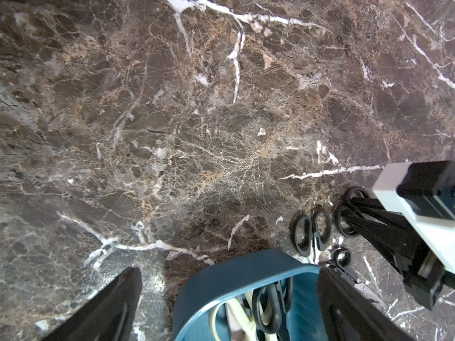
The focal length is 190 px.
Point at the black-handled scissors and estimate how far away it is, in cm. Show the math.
Pixel: (317, 235)
Endpoints: (302, 255), (319, 209)
Size in the image = sqrt((319 - 302)^2 + (255 - 209)^2) = 49 px
Actual size: about 5.9 cm
Distance from the camera = focal length * actual size / size in the image = 190 * 5.9 / 49 = 22.9 cm
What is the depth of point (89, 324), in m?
0.062
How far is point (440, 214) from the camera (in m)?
0.140
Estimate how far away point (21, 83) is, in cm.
14.9
